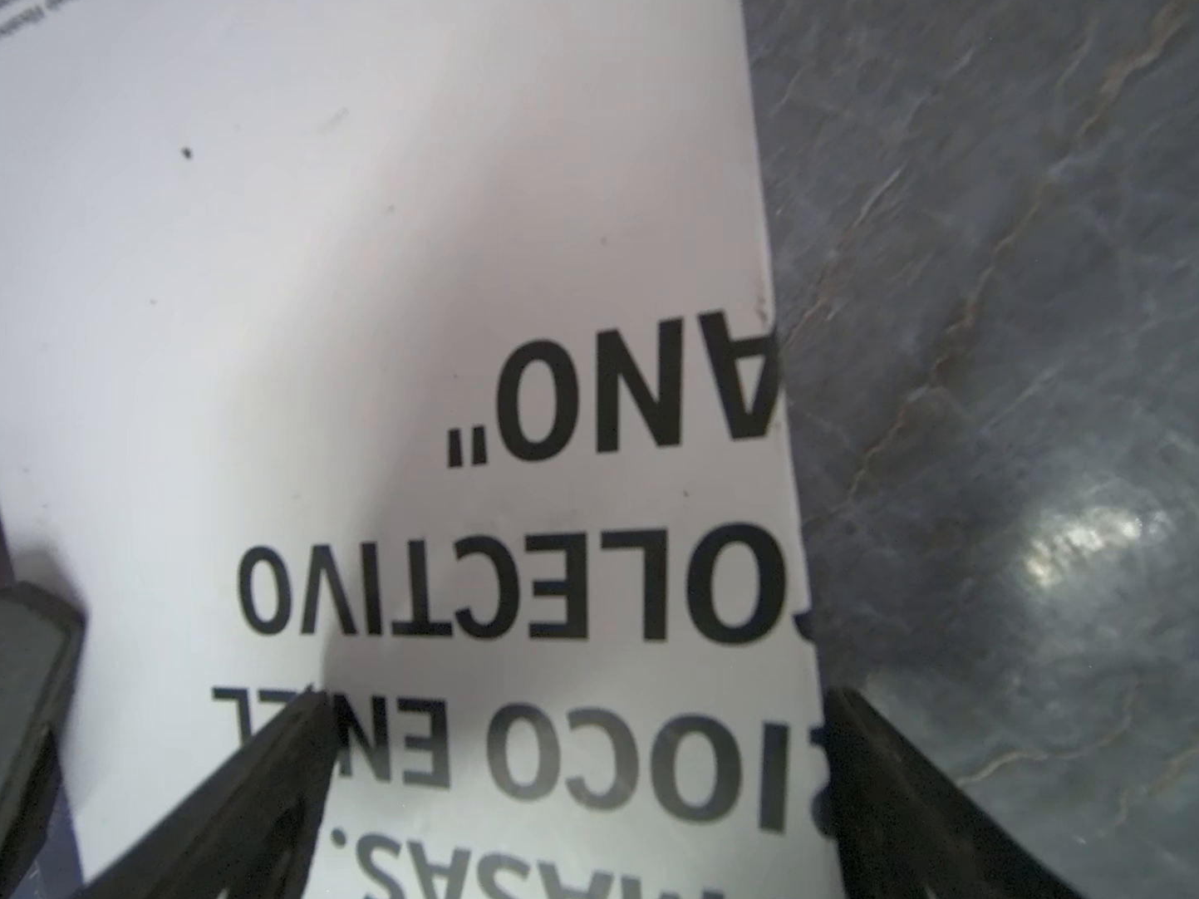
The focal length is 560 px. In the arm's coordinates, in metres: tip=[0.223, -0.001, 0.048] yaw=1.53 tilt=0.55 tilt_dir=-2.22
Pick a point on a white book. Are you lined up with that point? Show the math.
White book: at (344, 195)
Going straight down, the gripper lands at: (565, 723)
Error right in the picture ~ -0.034 m
Error up in the picture ~ 0.082 m
Picture right, in the arm's axes = (cos(yaw), sin(yaw)) = (cos(1.53), sin(1.53)) = (0.041, 0.999)
Picture up, in the arm's axes = (-sin(yaw), cos(yaw)) = (-0.999, 0.041)
Move = error right * picture right + error up * picture up = -0.034 * (0.041, 0.999) + 0.082 * (-0.999, 0.041) = (-0.083, -0.031) m
New position = tip + move = (0.223, -0.001) + (-0.083, -0.031) = (0.140, -0.032) m
Distance to move = sqrt((-0.083)**2 + (-0.031)**2) = 0.089 m
Lined up (within 0.02 m)? 0.089 >= 0.02, so no
